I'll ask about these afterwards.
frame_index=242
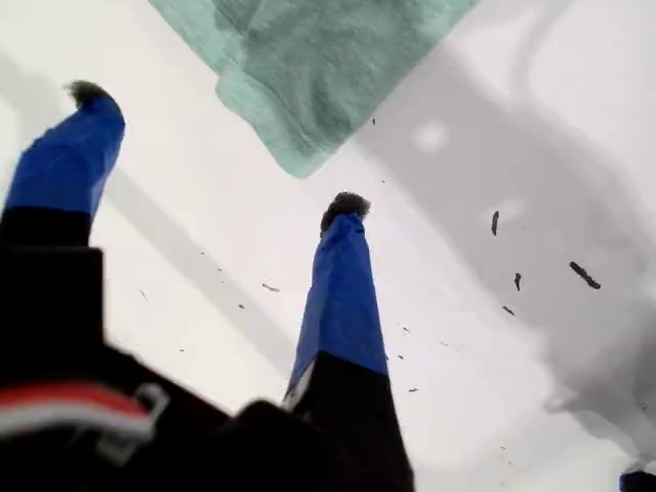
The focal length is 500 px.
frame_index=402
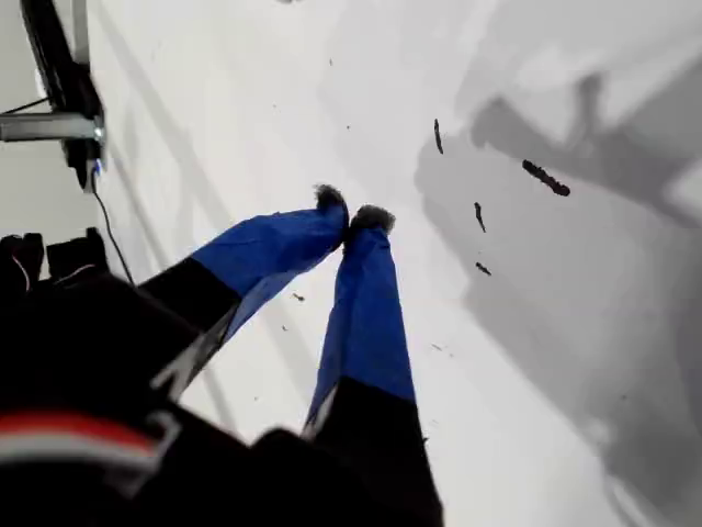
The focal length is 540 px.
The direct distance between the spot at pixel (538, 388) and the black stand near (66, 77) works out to 34 inches.
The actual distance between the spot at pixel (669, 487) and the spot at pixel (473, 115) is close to 4 inches.
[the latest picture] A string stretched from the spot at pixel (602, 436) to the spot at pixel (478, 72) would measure 4 inches.
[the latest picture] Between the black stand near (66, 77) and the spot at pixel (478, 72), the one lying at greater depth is the black stand near (66, 77).
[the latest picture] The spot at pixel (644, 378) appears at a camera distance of 5 inches.
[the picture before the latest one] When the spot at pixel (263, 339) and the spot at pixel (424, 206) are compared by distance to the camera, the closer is the spot at pixel (424, 206).
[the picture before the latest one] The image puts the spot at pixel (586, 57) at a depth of 6 inches.
